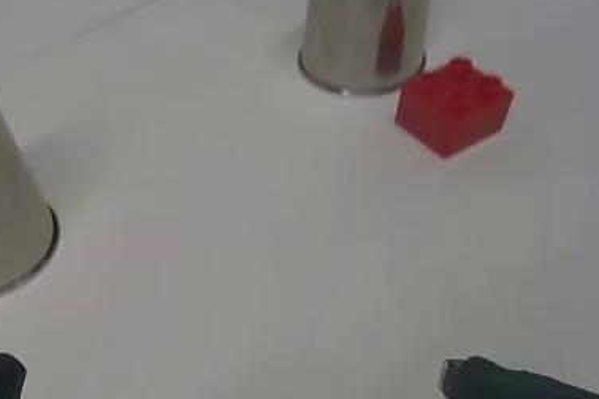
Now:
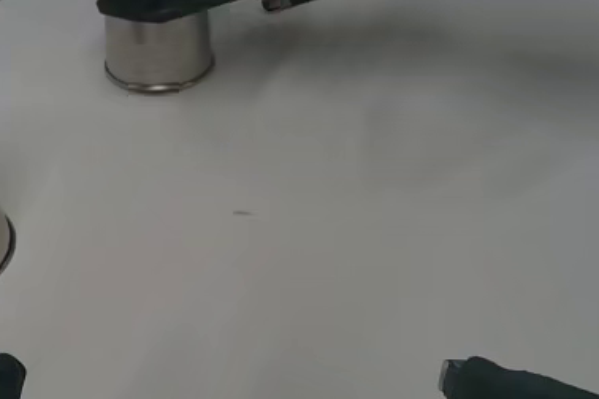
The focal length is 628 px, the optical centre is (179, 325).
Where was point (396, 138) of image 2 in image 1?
out of view
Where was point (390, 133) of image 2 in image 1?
out of view
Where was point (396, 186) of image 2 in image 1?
out of view
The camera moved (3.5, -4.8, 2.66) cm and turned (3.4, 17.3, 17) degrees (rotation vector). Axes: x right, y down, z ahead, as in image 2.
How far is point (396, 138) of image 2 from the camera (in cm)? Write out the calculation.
Match in image 1: out of view, so can't triangulate
Depth by eye ≈ 28.7 cm
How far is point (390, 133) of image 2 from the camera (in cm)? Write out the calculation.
Match in image 1: out of view, so can't triangulate
Depth by eye ≈ 28.8 cm
